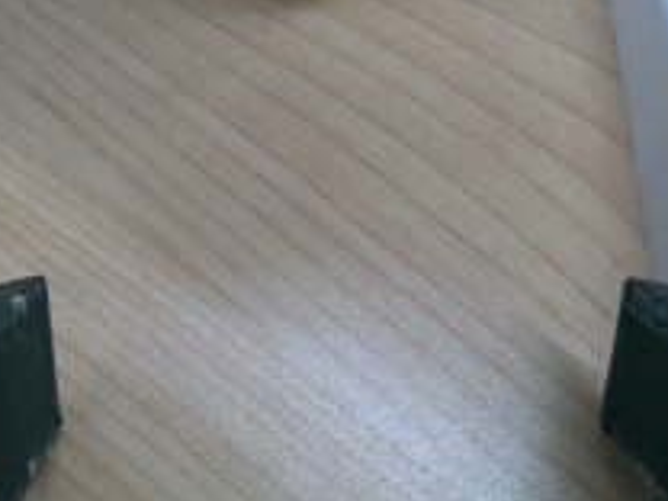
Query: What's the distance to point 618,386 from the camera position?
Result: about 8.9 centimetres
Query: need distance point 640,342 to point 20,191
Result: about 10.0 centimetres
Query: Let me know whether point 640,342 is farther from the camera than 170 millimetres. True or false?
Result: false
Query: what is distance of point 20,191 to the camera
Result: about 11.9 centimetres
